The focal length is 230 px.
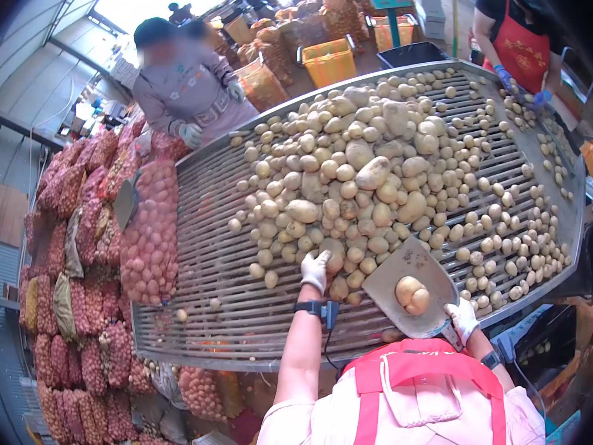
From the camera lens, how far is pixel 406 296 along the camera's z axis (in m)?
0.452

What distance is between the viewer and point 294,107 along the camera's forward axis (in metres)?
0.759

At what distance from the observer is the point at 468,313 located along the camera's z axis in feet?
1.169

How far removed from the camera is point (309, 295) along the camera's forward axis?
1.514 feet

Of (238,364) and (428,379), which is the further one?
(238,364)

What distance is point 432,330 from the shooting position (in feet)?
1.331

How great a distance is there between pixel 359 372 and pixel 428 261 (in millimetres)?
327

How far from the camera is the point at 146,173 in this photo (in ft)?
2.468

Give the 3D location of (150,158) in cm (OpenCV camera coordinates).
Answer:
(-120.4, -55.2, 154.9)

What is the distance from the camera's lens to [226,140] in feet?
2.906

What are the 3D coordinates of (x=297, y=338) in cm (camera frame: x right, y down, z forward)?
(0.3, 21.4, 38.3)

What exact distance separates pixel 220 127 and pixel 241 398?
1649 millimetres

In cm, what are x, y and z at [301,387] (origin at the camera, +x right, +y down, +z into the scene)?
(1.0, 26.6, 29.8)

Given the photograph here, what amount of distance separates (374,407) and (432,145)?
0.576 meters

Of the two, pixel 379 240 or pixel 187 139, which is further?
pixel 187 139

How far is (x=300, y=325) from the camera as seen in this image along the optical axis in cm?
40.4

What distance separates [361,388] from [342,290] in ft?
1.116

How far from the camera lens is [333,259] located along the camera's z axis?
1.761ft

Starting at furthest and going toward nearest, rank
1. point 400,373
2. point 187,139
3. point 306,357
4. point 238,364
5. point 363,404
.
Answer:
1. point 187,139
2. point 238,364
3. point 306,357
4. point 400,373
5. point 363,404

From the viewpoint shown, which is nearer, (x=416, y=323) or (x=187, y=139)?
(x=416, y=323)

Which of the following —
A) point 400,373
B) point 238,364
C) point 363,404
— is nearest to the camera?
point 363,404

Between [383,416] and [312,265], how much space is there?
1.189ft

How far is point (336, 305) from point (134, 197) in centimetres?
73.6
